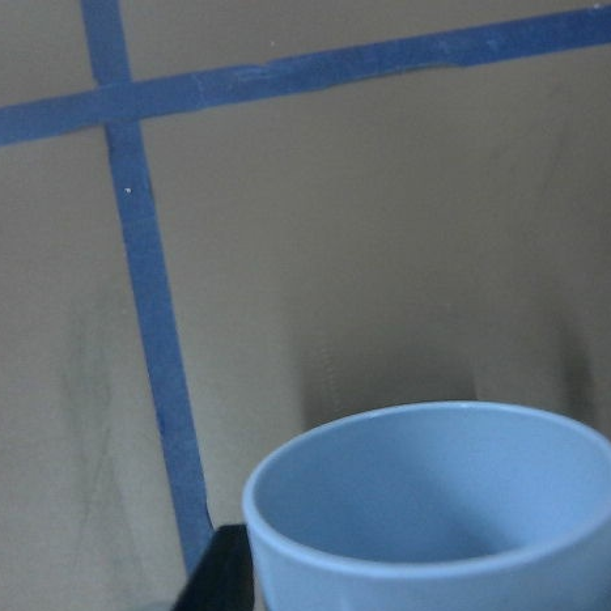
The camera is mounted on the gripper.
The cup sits 0.3 inches from the gripper's fingertips.
